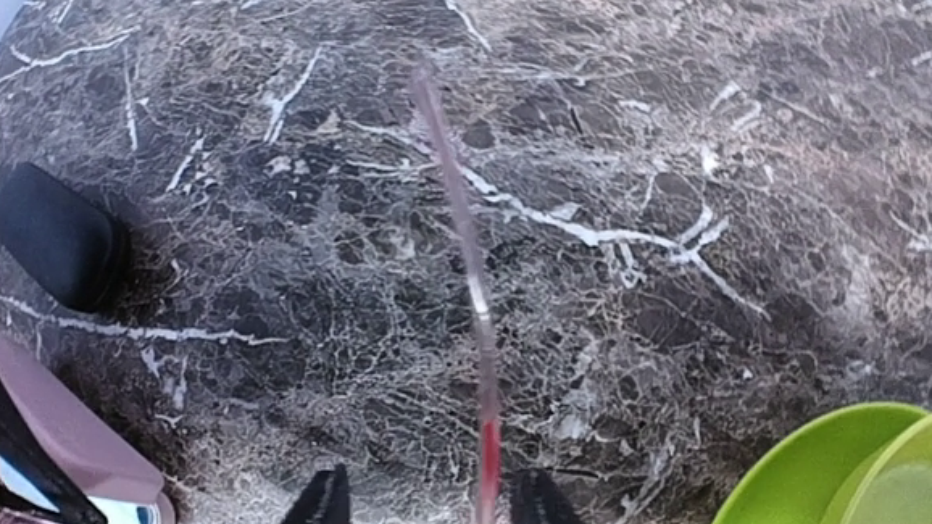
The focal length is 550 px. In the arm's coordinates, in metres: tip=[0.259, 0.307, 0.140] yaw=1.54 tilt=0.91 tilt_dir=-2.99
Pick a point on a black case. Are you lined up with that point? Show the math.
Black case: at (57, 237)
Spot straight below the gripper: (503, 474)
Offset right in the image ≈ -0.255 m
Offset up in the image ≈ 0.116 m
Image right, in the arm's axes = (cos(yaw), sin(yaw)) = (cos(1.54), sin(1.54)) = (0.031, 1.000)
Image up, in the arm's axes = (-sin(yaw), cos(yaw)) = (-1.000, 0.031)
Move = offset right × image right + offset up × image up = -0.255 × (0.031, 1.000) + 0.116 × (-1.000, 0.031) = (-0.124, -0.251) m
Goal = tip + move = (0.259, 0.307) + (-0.124, -0.251) = (0.135, 0.056) m
Length of the move = √((-0.124)² + (-0.251)²) = 0.280 m
Lined up (within 0.02 m)? 0.280 ≥ 0.02, so no
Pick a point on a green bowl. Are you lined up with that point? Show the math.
Green bowl: at (815, 519)
Spot straight below the gripper: (503, 474)
Offset right in the image ≈ 0.127 m
Offset up in the image ≈ -0.035 m
Image right, in the arm's axes = (cos(yaw), sin(yaw)) = (cos(1.54), sin(1.54)) = (0.031, 1.000)
Image up, in the arm's axes = (-sin(yaw), cos(yaw)) = (-1.000, 0.031)
Move = offset right × image right + offset up × image up = 0.127 × (0.031, 1.000) + (-0.035) × (-1.000, 0.031) = (0.039, 0.126) m
Goal = tip + move = (0.259, 0.307) + (0.039, 0.126) = (0.298, 0.433) m
Length of the move = √(0.039² + 0.126²) = 0.132 m
Lined up (within 0.02 m)? 0.132 ≥ 0.02, so no
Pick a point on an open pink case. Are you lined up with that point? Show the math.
Open pink case: at (57, 431)
Spot straight below the gripper: (503, 474)
Offset right in the image ≈ -0.175 m
Offset up in the image ≈ 0.005 m
Image right, in the arm's axes = (cos(yaw), sin(yaw)) = (cos(1.54), sin(1.54)) = (0.031, 1.000)
Image up, in the arm's axes = (-sin(yaw), cos(yaw)) = (-1.000, 0.031)
Move = offset right × image right + offset up × image up = -0.175 × (0.031, 1.000) + 0.005 × (-1.000, 0.031) = (-0.010, -0.175) m
Goal = tip + move = (0.259, 0.307) + (-0.010, -0.175) = (0.249, 0.132) m
Length of the move = √((-0.010)² + (-0.175)²) = 0.175 m
Lined up (within 0.02 m)? 0.175 ≥ 0.02, so no
